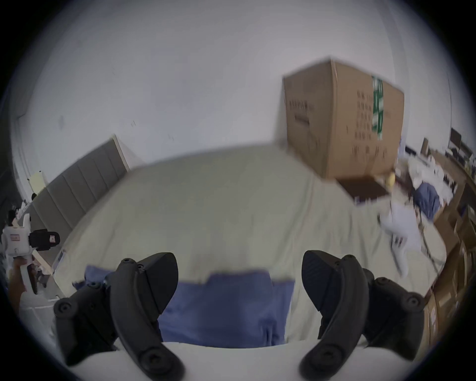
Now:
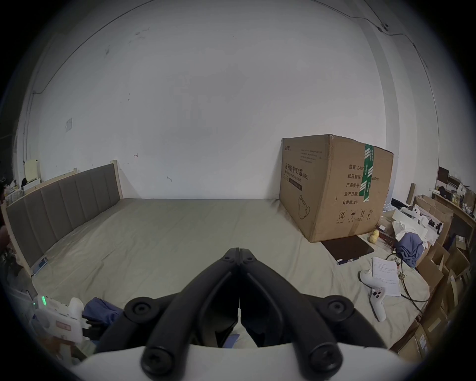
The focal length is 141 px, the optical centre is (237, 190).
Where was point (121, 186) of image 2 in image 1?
[125, 158]
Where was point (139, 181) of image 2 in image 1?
[141, 148]
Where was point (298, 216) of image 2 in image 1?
[308, 154]
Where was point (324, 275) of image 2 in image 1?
[341, 214]
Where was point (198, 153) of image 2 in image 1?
[194, 105]
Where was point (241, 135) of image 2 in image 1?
[236, 79]
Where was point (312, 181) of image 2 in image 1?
[319, 113]
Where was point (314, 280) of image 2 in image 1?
[331, 219]
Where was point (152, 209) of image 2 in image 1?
[158, 171]
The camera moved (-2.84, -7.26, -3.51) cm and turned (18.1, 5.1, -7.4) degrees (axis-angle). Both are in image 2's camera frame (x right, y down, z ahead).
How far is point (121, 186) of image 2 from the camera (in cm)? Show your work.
In image 1: (125, 158)
Lens distortion: too large to triangulate
Estimated depth: about 108.6 cm
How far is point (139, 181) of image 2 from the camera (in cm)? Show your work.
In image 1: (141, 148)
Lens distortion: too large to triangulate
Estimated depth: about 108.6 cm
